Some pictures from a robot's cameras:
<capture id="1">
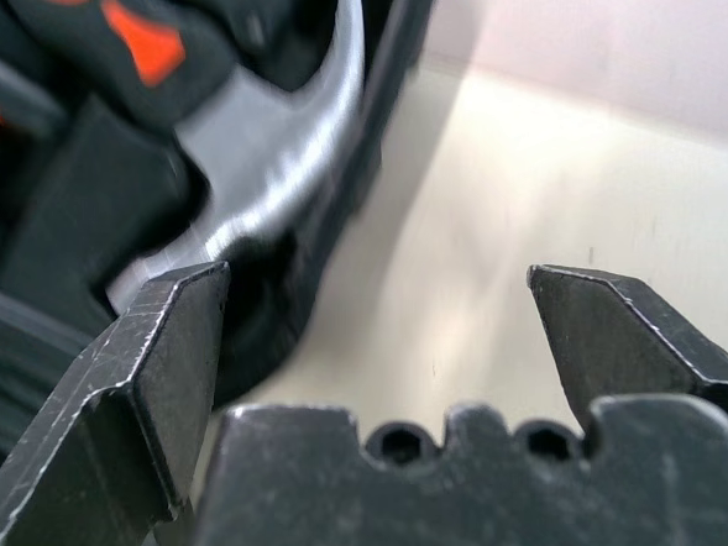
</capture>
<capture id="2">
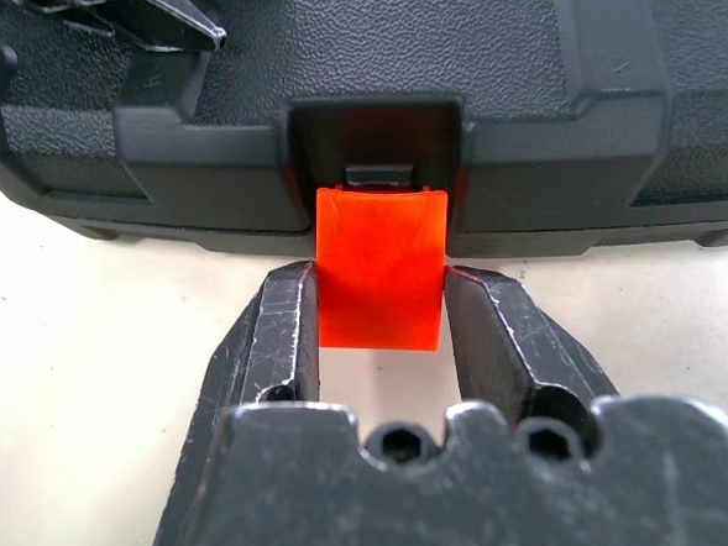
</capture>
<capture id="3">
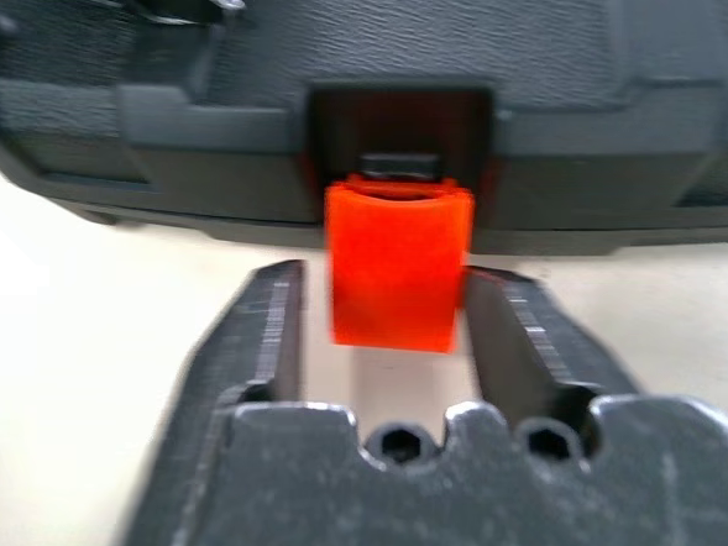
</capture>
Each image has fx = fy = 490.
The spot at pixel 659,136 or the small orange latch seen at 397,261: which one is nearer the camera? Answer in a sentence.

Of the small orange latch seen at 397,261 and the spot at pixel 659,136, the one nearer the lens is the spot at pixel 659,136.

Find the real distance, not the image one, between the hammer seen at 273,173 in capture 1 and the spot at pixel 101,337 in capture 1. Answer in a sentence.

Between the hammer seen at 273,173 in capture 1 and the spot at pixel 101,337 in capture 1, the distance is 55 millimeters.

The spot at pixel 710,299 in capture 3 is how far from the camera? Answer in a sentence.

The depth at the spot at pixel 710,299 in capture 3 is 120 millimeters.

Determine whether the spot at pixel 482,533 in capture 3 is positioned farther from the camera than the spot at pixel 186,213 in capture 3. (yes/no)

No

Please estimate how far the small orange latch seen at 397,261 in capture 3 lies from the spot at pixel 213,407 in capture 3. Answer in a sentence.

The distance from the small orange latch seen at 397,261 in capture 3 to the spot at pixel 213,407 in capture 3 is 56 millimeters.

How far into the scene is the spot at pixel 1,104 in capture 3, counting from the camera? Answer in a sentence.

The spot at pixel 1,104 in capture 3 has a depth from the camera of 98 millimeters.

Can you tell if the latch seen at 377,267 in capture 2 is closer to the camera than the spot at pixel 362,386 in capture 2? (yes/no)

Yes

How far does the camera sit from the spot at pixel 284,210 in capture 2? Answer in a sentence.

The camera is separated from the spot at pixel 284,210 in capture 2 by 109 millimeters.

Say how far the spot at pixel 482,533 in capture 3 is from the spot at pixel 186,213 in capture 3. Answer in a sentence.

Measured point to point, the spot at pixel 482,533 in capture 3 and the spot at pixel 186,213 in capture 3 are 99 millimeters apart.

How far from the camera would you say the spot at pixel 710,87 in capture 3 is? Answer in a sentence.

The spot at pixel 710,87 in capture 3 sits 82 millimeters from the camera.

